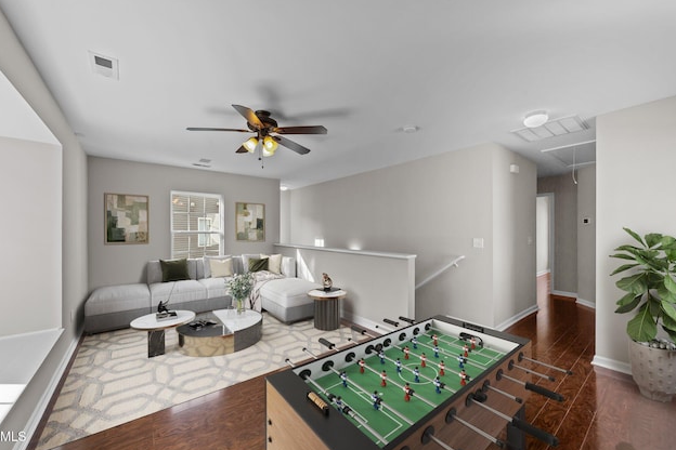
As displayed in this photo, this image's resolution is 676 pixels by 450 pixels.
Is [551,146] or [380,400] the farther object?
[551,146]

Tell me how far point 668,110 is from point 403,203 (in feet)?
10.2

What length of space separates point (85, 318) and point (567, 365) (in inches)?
237

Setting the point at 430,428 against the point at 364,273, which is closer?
the point at 430,428

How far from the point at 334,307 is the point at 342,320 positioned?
0.60 metres

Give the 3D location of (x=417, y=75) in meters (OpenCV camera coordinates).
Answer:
(0.63, -1.18, 2.25)

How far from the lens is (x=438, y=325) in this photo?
84.7 inches

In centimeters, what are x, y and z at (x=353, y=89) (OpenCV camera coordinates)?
(14, -118, 249)

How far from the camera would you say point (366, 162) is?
16.7 feet

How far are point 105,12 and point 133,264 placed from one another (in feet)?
14.8

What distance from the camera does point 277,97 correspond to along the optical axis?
2631 mm

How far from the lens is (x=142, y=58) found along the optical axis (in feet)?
6.72

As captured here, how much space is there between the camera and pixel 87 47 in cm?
192

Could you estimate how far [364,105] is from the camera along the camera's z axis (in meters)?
2.81

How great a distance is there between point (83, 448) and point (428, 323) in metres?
2.50

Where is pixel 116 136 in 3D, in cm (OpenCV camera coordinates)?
(-291, -116, 375)

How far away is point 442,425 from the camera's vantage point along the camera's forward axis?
3.68 ft

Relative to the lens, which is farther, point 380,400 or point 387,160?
point 387,160

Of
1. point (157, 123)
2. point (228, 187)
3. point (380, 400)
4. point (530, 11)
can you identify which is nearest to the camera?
point (380, 400)

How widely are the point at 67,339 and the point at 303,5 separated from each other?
4.11m

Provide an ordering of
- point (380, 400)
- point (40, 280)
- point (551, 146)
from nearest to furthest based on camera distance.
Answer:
point (380, 400) → point (40, 280) → point (551, 146)

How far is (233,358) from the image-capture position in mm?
3167

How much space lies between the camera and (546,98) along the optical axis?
263 centimetres
